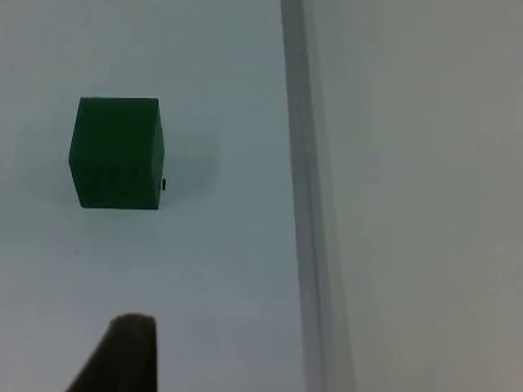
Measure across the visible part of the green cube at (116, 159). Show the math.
Actual span: about 6.8 cm
Opposite edges: (116, 98), (116, 209)
Apparent span = 209 - 98 = 111 px
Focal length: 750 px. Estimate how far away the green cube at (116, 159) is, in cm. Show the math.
Depth = focal length * actual span / apparent span = 750 * 6.8 / 111 = 45.9 cm
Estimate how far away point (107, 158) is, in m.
0.430
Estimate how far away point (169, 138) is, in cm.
50.3
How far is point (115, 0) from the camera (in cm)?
60.1
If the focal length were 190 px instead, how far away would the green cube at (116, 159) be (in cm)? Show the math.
Depth = focal length * actual span / apparent span = 190 * 6.8 / 111 = 11.6 cm
